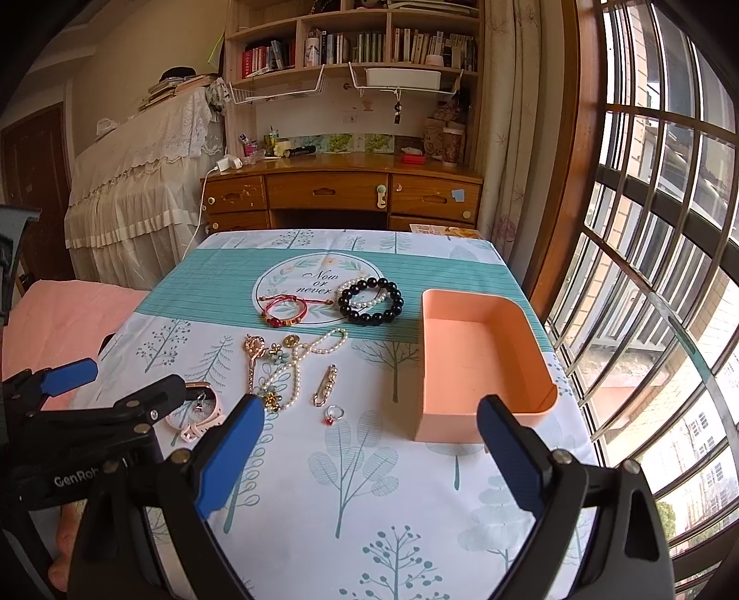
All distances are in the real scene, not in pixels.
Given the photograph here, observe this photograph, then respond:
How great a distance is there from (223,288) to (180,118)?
122.9 centimetres

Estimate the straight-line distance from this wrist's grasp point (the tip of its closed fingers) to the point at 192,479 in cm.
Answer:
8.8

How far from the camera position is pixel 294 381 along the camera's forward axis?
285 mm

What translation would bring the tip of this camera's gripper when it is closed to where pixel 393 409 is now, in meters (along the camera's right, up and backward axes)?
(0.021, -0.051, -0.133)

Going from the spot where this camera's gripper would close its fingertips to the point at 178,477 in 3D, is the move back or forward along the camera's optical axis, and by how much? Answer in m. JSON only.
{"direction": "back", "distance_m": 0.072}

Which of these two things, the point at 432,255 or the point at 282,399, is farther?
the point at 432,255

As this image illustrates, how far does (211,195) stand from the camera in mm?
1019

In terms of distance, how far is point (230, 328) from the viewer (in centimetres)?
34.5

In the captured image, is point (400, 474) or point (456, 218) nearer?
point (400, 474)

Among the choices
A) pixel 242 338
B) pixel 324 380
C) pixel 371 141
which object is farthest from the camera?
pixel 371 141

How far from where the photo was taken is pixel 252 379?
0.279 metres

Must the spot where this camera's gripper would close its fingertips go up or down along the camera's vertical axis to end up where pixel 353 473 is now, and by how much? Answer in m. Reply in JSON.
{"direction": "down", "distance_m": 0.093}

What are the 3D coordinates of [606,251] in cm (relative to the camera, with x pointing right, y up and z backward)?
(60.4, 17.2, -52.0)

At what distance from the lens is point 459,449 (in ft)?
0.742

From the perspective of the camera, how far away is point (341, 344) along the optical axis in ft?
1.071

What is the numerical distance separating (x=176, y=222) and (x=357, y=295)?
114.7 cm

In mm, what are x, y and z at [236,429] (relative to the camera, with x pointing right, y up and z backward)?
(-48, -39, -87)

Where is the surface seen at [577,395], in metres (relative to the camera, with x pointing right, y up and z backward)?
(0.594, -0.222, -0.633)

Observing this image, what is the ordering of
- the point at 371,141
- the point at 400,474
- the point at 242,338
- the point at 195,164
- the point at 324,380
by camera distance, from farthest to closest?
the point at 371,141 → the point at 195,164 → the point at 242,338 → the point at 324,380 → the point at 400,474

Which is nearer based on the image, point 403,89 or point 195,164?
point 403,89

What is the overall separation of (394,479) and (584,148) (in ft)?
2.889

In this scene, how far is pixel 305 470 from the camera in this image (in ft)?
0.689

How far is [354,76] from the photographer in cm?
86.4

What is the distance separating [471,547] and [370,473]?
0.354ft

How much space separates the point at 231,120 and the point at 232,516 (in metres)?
1.556

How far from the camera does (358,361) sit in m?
0.310

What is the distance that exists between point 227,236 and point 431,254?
470mm
